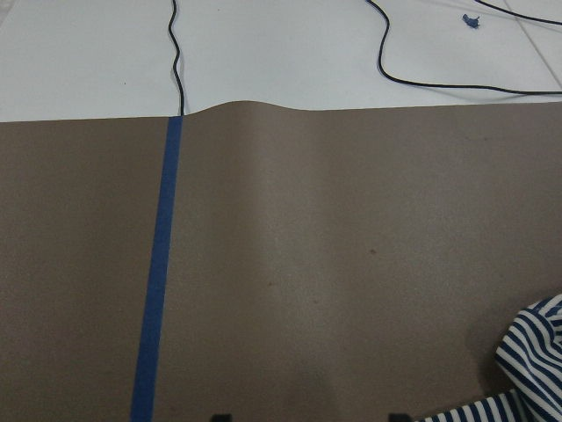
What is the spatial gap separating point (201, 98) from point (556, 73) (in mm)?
423

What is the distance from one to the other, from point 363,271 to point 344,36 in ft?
1.299

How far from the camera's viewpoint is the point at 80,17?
1.781 ft

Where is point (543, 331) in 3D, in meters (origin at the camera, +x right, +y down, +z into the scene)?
(0.128, 0.058, 0.199)

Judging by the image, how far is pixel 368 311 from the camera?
0.704 feet

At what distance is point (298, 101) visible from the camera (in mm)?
457

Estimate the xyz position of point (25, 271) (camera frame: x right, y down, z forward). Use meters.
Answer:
(-0.143, 0.032, 0.226)

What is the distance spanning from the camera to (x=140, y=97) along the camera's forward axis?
0.458 m

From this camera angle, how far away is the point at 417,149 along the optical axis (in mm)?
277

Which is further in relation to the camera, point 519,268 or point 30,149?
point 30,149

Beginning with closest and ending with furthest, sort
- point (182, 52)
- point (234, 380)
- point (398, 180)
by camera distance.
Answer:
point (234, 380) < point (398, 180) < point (182, 52)

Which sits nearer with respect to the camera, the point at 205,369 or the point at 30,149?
the point at 205,369

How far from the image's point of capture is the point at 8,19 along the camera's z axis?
1.769ft

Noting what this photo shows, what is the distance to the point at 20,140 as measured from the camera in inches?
11.03

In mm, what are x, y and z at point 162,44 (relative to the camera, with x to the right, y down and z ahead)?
(-148, -211, 511)

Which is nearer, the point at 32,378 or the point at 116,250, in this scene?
the point at 32,378

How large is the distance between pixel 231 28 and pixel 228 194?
0.360 meters

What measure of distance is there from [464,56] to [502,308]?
392mm

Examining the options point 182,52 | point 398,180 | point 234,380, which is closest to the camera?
point 234,380

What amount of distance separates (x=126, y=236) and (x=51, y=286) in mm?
47

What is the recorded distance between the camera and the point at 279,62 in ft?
1.620

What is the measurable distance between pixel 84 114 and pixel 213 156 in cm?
24.9

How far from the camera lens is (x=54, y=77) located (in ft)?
1.557
